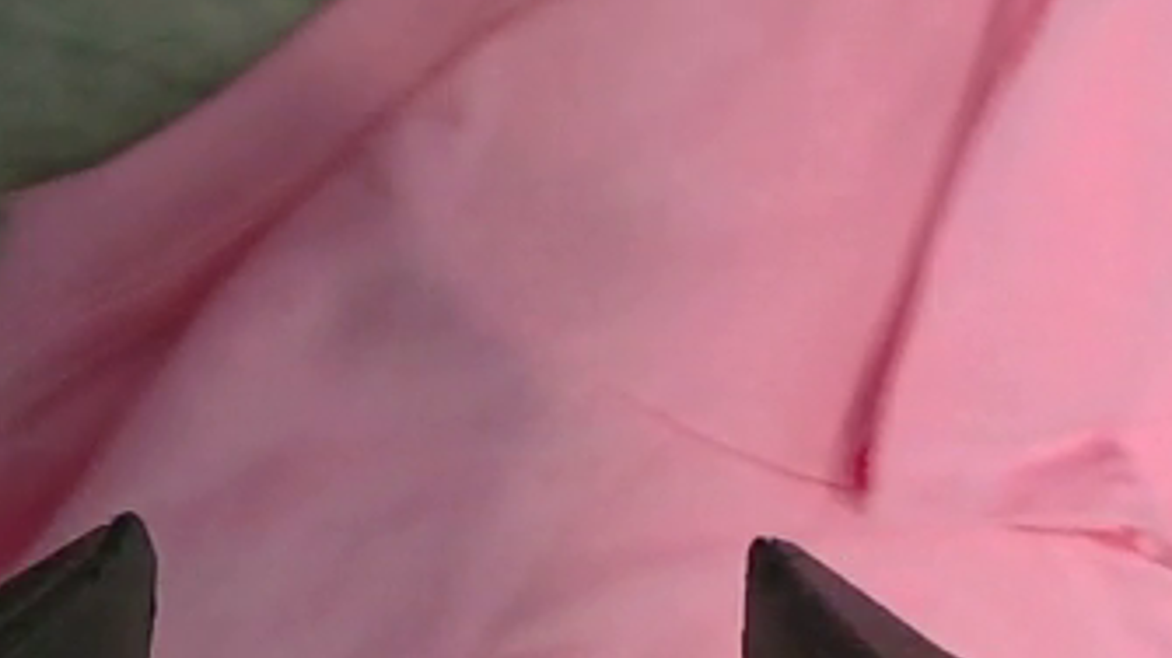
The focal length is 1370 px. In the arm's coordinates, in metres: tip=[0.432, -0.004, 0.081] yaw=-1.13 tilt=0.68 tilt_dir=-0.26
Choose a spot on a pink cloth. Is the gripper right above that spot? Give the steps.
Pink cloth: pixel (1030, 173)
Going straight down, the gripper lands at: (260, 371)
Gap right in the picture ≈ 0.149 m
Gap up in the picture ≈ 0.017 m
Picture right, in the arm's axes = (cos(yaw), sin(yaw)) = (cos(-1.13), sin(-1.13)) = (0.427, -0.904)
Picture up, in the arm's axes = (-sin(yaw), cos(yaw)) = (0.904, 0.427)
Move = gap right × picture right + gap up × picture up = 0.149 × (0.427, -0.904) + 0.017 × (0.904, 0.427) = (0.079, -0.127) m
Target = tip + move = (0.432, -0.004) + (0.079, -0.127) = (0.511, -0.131) m
Length of the move = √(0.079² + (-0.127)²) = 0.150 m
Lined up (within 0.02 m)? 0.150 ≥ 0.02, so no
